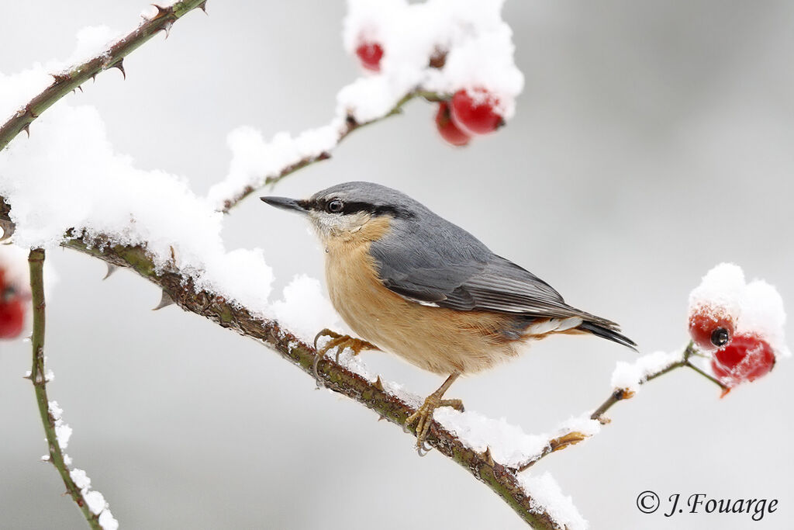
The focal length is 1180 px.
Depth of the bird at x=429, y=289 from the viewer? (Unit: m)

0.372m.

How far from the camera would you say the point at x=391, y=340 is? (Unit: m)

0.363m.

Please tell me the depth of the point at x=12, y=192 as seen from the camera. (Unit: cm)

27.2cm.

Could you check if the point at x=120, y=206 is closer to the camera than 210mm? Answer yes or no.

No.

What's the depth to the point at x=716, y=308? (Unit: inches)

12.4in.

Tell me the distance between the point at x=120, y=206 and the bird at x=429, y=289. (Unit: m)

0.119m.

